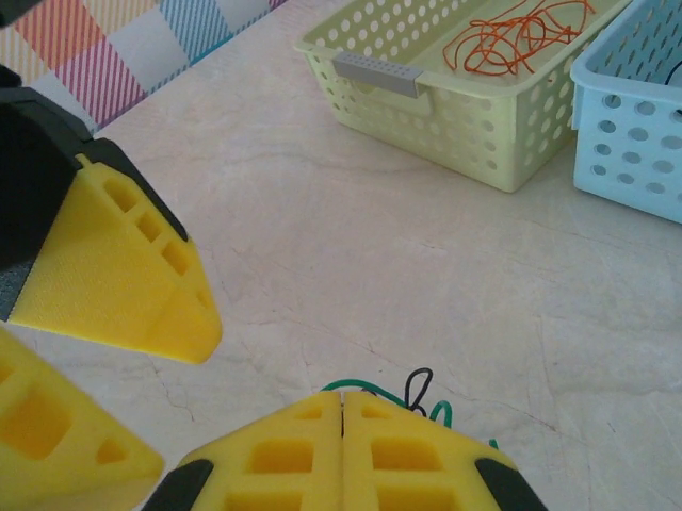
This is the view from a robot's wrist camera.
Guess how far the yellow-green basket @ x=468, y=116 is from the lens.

approximately 25.0 cm

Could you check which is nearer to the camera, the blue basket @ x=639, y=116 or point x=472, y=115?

the blue basket @ x=639, y=116

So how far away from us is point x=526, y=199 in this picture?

approximately 27.2 cm

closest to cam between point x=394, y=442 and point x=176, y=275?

point x=394, y=442

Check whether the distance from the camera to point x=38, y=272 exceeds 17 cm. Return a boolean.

false

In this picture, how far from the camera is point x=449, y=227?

approximately 27.7 cm

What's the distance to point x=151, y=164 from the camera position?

approximately 46.1 cm

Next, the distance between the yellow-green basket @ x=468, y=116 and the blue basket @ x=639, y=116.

approximately 8.6 cm

